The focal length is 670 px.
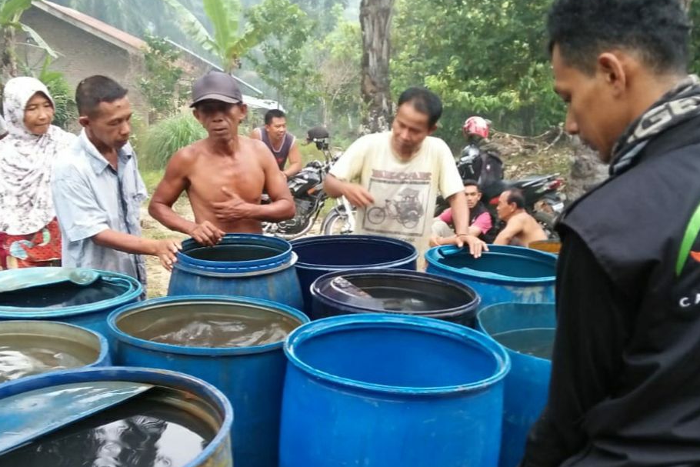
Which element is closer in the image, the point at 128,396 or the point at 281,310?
the point at 128,396

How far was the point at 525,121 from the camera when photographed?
1765 centimetres

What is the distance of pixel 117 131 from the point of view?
10.6 ft

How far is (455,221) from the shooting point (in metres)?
3.75

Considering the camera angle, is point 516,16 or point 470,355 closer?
point 470,355

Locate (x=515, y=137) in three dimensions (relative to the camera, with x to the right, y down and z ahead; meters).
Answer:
(3.74, -2.17, 15.15)

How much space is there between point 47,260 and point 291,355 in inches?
101

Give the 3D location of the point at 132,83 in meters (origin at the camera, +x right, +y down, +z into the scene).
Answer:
(-6.57, -4.53, 20.94)

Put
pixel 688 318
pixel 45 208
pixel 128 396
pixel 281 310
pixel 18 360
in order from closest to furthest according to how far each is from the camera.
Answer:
pixel 688 318 → pixel 128 396 → pixel 18 360 → pixel 281 310 → pixel 45 208

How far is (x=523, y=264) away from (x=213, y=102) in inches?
69.0

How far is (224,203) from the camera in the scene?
343 centimetres

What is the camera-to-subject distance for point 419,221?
12.7 ft

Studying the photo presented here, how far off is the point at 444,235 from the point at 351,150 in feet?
8.51

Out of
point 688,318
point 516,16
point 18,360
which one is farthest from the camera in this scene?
point 516,16

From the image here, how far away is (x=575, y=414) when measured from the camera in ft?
4.26

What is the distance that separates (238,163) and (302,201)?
226 inches

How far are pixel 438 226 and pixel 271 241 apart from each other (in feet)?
10.5

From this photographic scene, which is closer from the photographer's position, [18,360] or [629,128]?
[629,128]

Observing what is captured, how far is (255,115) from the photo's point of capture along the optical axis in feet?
68.1

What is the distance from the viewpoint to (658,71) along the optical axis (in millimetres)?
1227

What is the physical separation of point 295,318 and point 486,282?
88 centimetres

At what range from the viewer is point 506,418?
2.41 m

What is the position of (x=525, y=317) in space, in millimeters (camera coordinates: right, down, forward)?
(722, 344, 2716)
